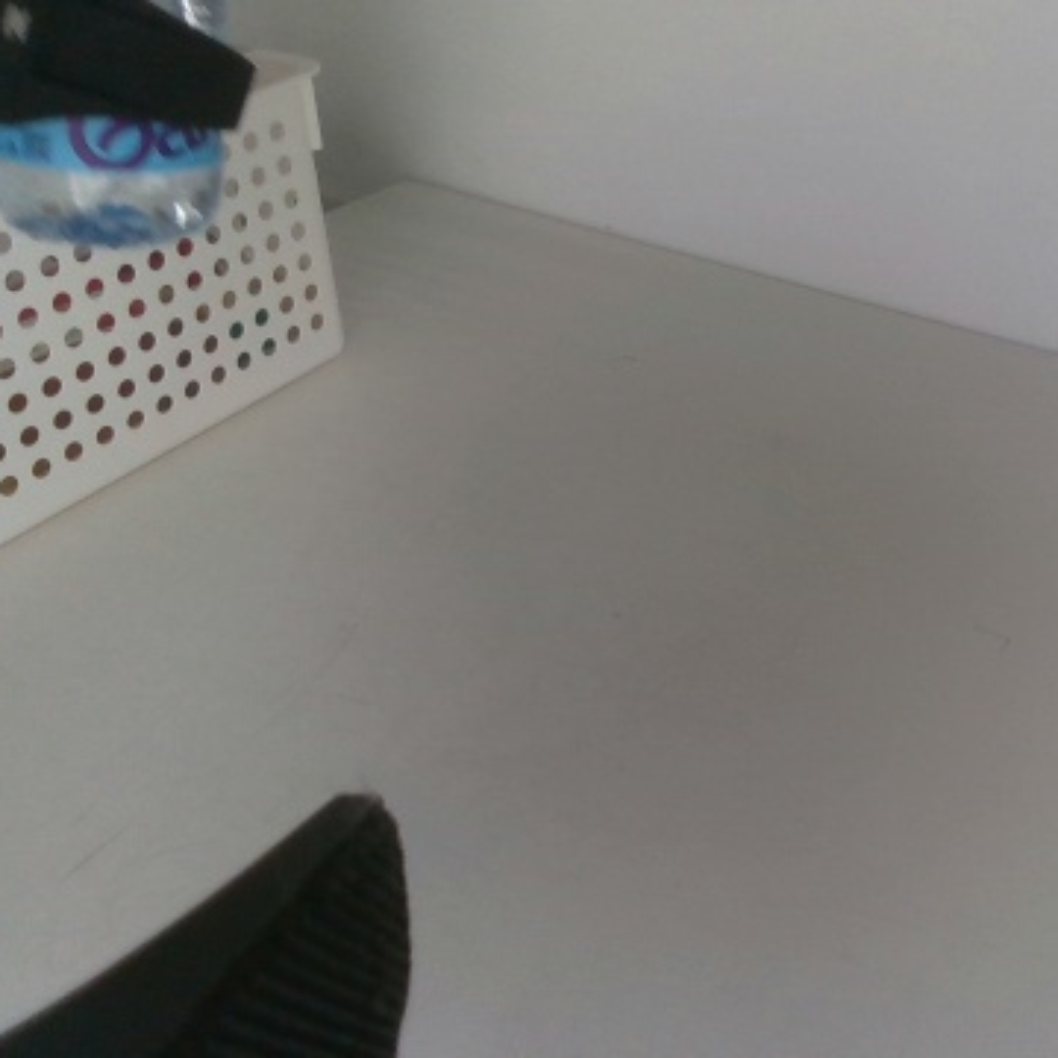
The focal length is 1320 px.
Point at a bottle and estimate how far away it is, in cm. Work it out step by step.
Location: (104, 180)
Opposite edges: (101, 116), (101, 245)
Size in the image = 245 − 116 = 129 px
True size ≈ 3.6 cm
Depth = focal length × true size / size in the image = 1320 × 3.6 / 129 = 36.8 cm
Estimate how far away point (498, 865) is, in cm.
40.6
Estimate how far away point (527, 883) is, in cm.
40.0
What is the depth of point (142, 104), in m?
0.357
